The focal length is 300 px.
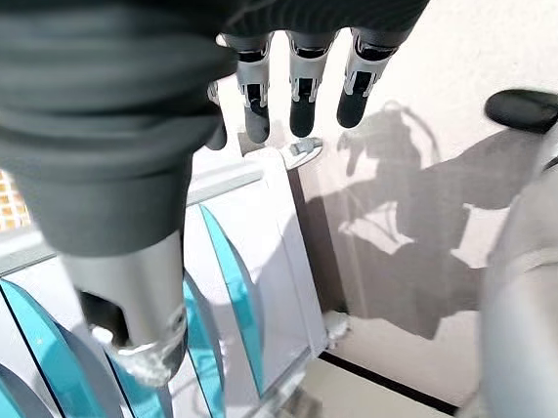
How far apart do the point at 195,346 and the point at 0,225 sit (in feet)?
1.286

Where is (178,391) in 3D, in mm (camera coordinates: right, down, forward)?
(-197, 357, 602)

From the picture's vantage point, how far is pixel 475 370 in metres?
0.817

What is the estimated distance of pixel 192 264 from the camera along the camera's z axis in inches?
24.47

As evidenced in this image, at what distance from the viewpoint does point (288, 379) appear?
32.60 inches

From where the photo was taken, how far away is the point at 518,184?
2.088ft

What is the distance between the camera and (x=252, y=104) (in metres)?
0.159

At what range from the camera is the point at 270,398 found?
781 mm

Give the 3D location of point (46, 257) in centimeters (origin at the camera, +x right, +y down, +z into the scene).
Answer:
(-35.1, 7.3, 46.8)

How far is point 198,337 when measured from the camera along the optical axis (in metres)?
0.630

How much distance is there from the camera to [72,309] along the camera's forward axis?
0.483m
